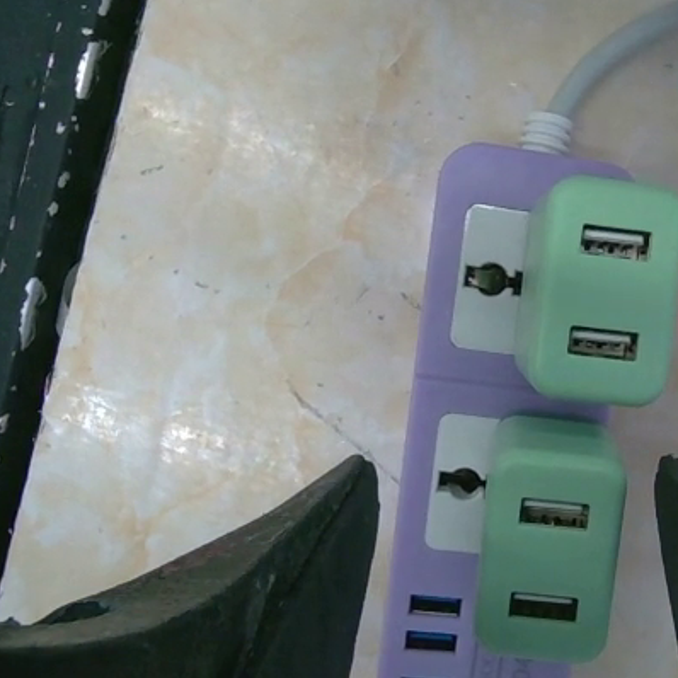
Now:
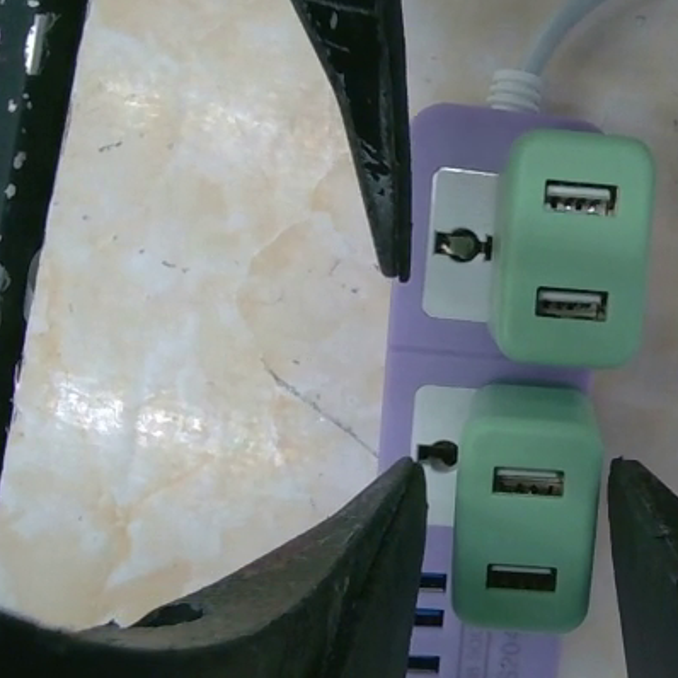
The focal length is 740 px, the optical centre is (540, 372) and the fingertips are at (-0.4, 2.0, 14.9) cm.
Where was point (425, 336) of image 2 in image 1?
[451, 365]
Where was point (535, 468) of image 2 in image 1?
[560, 500]
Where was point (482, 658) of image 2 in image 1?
out of view
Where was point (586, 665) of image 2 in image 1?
out of view
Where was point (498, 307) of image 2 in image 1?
[529, 342]
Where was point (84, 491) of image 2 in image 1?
[105, 503]
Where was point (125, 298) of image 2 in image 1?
[157, 317]
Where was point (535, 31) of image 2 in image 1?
[568, 75]
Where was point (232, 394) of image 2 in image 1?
[256, 414]
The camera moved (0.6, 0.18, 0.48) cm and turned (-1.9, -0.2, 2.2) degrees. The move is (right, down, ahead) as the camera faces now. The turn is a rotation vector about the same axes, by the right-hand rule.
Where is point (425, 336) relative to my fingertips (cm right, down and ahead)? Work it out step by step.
Match in image 1: (451, 365)
Lens distortion: small
Corrected for the turn = (451, 365) rotated by (1.9, 0.2, -2.2) degrees = (453, 344)
Shift in x = 453 - 425 = 28 px
Pixels from centre = 453 - 540 = -87 px
Depth = (focal length * move right - pixels from centre * move ahead) / shift = (740 * 0.6 - (-87) * 0.48) / 28 = (444 - (-41.76)) / 28 = 485.76 / 28 = 17.3 cm
Right of the camera = (x - centre x) * depth / focal length = (425 - 540) * 17.3 / 740 = -2.7 cm
Down from the camera = (y - centre y) * depth / focal length = (336 - 372) * 17.3 / 740 = -0.8 cm
From the fingertips = (right, down, depth) - fingertips = (-2.7, -0.8, 17.3) - (-0.4, 2.0, 14.9) = (-2.3, -2.8, 2.4) cm
Between the fingers? no
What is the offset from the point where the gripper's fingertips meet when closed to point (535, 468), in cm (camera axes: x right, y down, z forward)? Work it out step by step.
Match in image 1: (560, 500)
Lens distortion: small
Corrected for the turn = (560, 500) rotated by (1.9, 0.2, -2.2) degrees = (567, 474)
Shift in x = 567 - 535 = 32 px
Pixels from centre = 567 - 540 = 27 px
Depth = (focal length * move right - pixels from centre * move ahead) / shift = (740 * 0.6 - 27 * 0.48) / 32 = (444 - 12.96) / 32 = 431.04 / 32 = 13.5 cm
Right of the camera = (x - centre x) * depth / focal length = (535 - 540) * 13.5 / 740 = -0.1 cm
Down from the camera = (y - centre y) * depth / focal length = (468 - 372) * 13.5 / 740 = 1.8 cm
From the fingertips = (right, down, depth) - fingertips = (-0.1, 1.8, 13.5) - (-0.4, 2.0, 14.9) = (0.3, -0.2, -1.4) cm
Between the fingers? maybe
